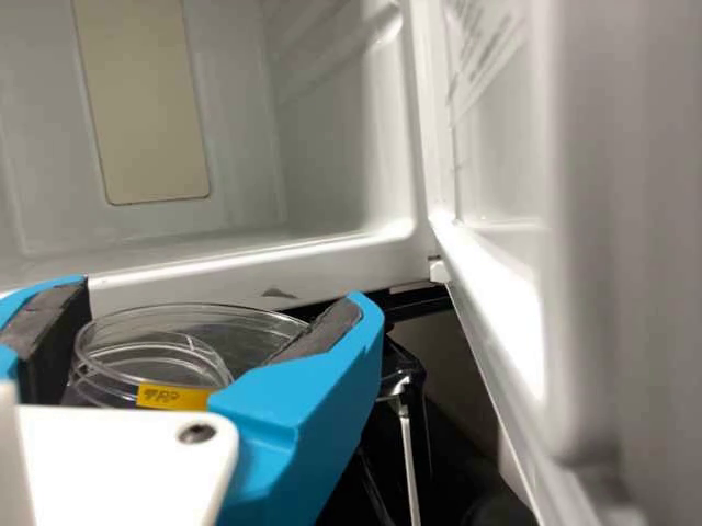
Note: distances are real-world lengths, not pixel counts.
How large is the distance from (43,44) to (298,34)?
23.9cm

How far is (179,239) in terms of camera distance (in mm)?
515

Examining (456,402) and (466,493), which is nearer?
(466,493)

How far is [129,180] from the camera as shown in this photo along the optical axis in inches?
19.87

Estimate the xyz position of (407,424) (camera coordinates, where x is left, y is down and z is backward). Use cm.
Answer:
(-3.3, 9.4, -28.5)

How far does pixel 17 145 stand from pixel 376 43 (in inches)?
13.78

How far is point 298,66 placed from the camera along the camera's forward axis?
475 millimetres

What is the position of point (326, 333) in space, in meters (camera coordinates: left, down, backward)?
(0.005, 0.015, -0.104)

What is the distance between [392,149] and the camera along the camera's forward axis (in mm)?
333

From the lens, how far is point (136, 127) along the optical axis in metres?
0.503

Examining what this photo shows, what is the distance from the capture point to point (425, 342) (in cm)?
46.8

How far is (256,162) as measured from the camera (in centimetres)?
54.8

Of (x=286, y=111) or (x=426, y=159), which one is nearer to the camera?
(x=426, y=159)

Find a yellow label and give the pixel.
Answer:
(177,396)

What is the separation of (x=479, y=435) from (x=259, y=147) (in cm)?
36.8

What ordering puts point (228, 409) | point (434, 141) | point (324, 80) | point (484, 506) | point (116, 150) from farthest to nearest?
point (116, 150) > point (324, 80) > point (484, 506) > point (434, 141) > point (228, 409)

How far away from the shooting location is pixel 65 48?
471 millimetres

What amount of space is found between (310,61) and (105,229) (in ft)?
0.858
